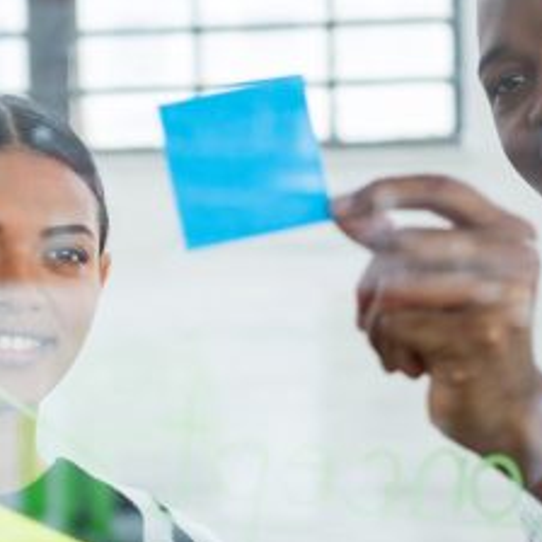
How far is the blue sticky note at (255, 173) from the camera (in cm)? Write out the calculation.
Endpoints: (169, 179), (319, 146)
Real size ≈ 10.2 cm
Size in the image = √((319 - 169)² + (179 - 146)²) = 154 px
Focal length ≈ 1790 px
Depth = focal length × real size / size in the image = 1790 × 10.2 / 154 = 118.6 cm
